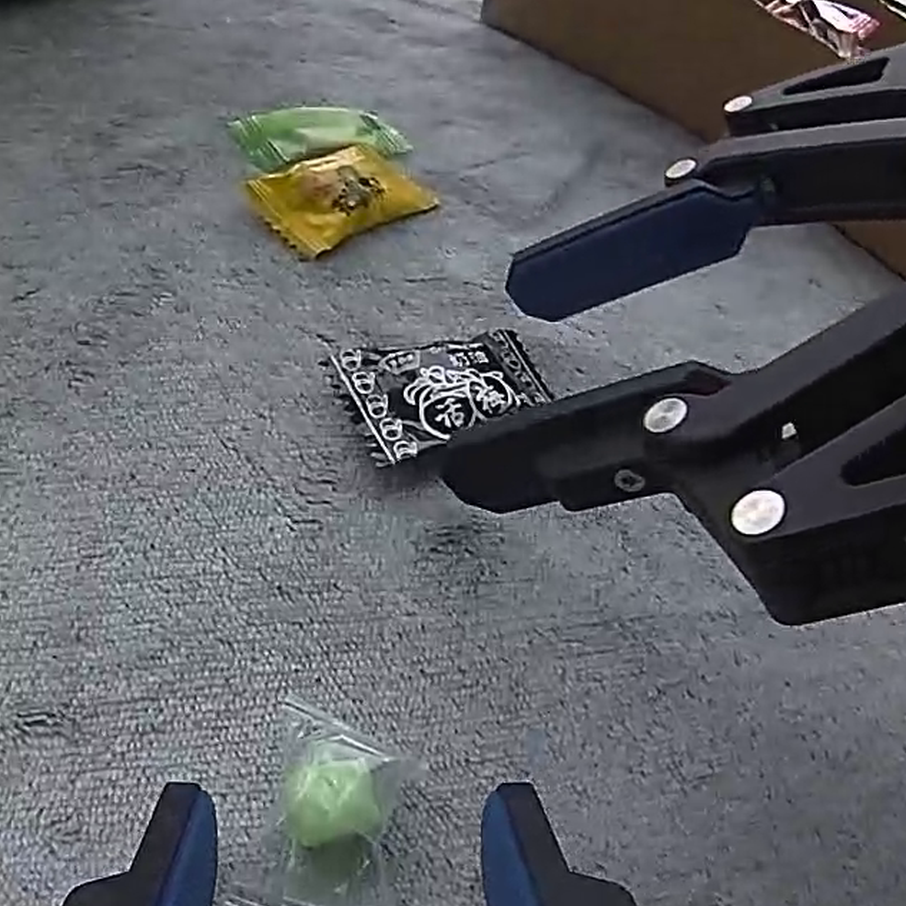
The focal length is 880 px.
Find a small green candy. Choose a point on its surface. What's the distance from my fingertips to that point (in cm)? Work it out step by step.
Where the fingertips would meet: at (347, 810), depth ~ 13.1 cm
Small green candy: at (331, 795), depth ~ 12.8 cm
Forward = object depth - fingertip depth = 12.8 - 13.1 = -0.3 cm
Right of the fingertips ~ -0.2 cm
Down from the fingertips ~ -0.3 cm
Straight-line distance = sqrt(forward**2 + right**2 + down**2) = sqrt((-0.3)**2 + (-0.2)**2 + (-0.3)**2) = 0.5 cm
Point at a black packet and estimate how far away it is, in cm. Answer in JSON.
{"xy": [410, 394], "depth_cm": 17.3}
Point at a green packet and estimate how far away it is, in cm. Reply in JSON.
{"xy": [282, 136], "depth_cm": 22.0}
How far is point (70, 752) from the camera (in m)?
0.13
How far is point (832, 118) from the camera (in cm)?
14.0
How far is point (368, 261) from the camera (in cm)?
20.4
